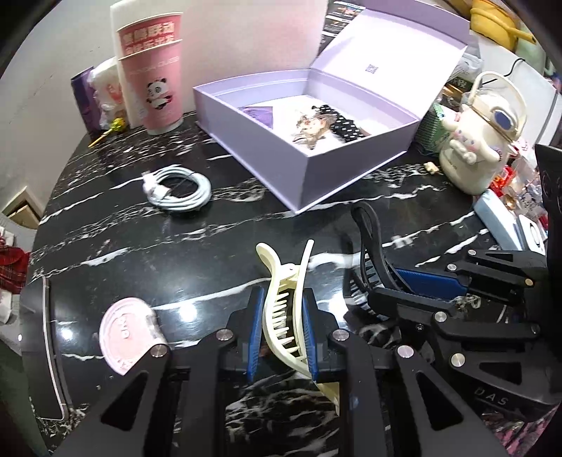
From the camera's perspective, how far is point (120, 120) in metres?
0.249

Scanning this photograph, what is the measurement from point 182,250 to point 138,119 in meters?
0.281

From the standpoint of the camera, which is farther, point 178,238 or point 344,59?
point 344,59

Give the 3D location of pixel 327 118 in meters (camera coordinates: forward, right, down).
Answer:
(0.221, 0.056, -0.140)

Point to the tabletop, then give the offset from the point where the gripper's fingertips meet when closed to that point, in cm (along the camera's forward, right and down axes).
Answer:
[105, 225], offset (3.1, -17.2, -4.7)

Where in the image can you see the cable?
(177,190)

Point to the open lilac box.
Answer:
[306, 165]

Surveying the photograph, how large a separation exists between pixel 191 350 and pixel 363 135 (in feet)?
0.888

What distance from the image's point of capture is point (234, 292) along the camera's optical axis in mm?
141

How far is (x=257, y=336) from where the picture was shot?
0.279 ft

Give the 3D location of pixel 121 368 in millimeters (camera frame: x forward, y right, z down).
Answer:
(92, -104, 86)

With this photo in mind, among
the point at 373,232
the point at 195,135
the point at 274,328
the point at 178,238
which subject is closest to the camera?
the point at 274,328

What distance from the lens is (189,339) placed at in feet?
0.393

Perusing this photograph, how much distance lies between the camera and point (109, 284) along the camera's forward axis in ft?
0.431

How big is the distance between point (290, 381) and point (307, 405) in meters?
0.020

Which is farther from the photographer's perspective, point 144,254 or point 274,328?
point 144,254

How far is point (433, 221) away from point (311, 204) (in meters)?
0.140

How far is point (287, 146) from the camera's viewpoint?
14.6cm

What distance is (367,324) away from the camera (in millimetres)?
133

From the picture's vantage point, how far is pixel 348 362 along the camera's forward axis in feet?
0.208
